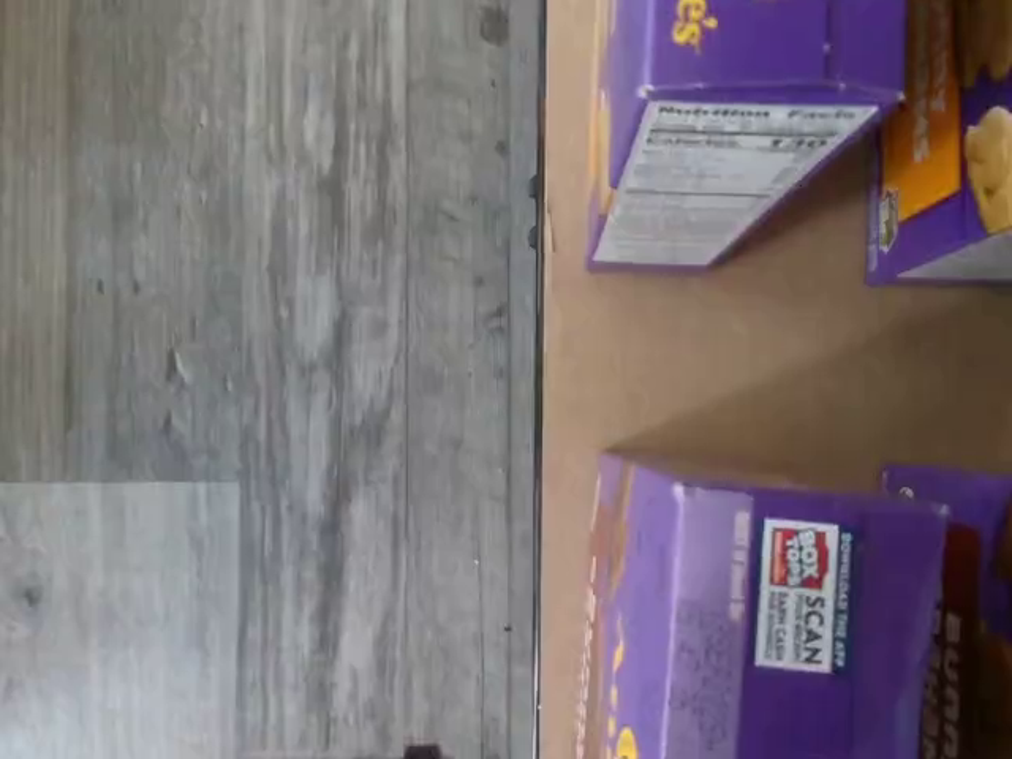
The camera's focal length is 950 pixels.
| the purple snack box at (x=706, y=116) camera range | 17.7 cm. |
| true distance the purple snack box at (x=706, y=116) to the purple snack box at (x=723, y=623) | 9.2 cm. |
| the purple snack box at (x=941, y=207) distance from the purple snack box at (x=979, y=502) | 9.0 cm. |
